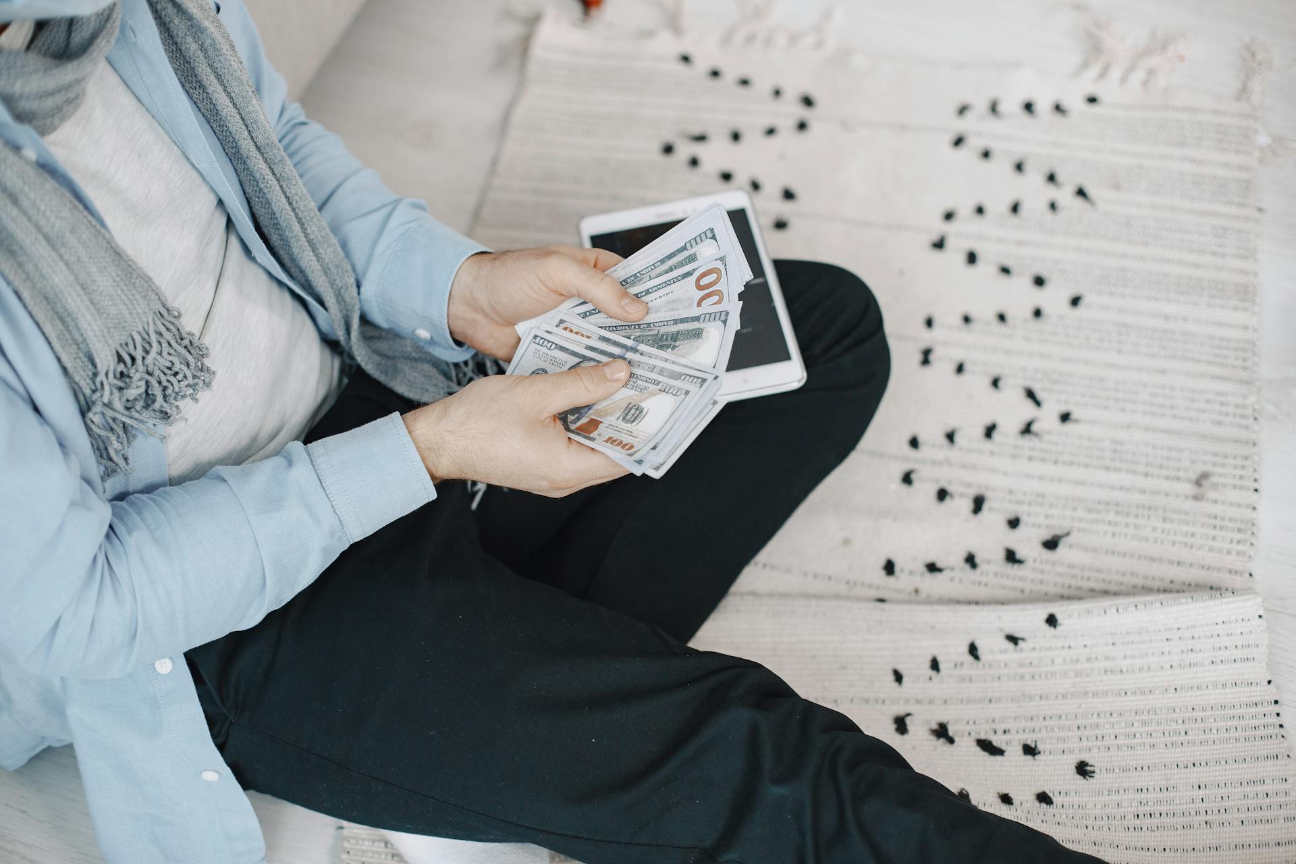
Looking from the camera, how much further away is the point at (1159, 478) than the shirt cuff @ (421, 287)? by 202 mm
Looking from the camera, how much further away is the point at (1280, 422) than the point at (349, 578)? by 331 mm
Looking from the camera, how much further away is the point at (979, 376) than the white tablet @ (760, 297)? by 211 mm
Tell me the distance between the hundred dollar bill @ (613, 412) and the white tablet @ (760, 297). It comes to 204 mm.
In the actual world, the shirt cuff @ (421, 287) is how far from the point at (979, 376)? Around 610 mm.
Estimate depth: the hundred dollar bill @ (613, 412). I'd say 968 mm.
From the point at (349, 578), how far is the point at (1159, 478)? Straight line: 801 mm.
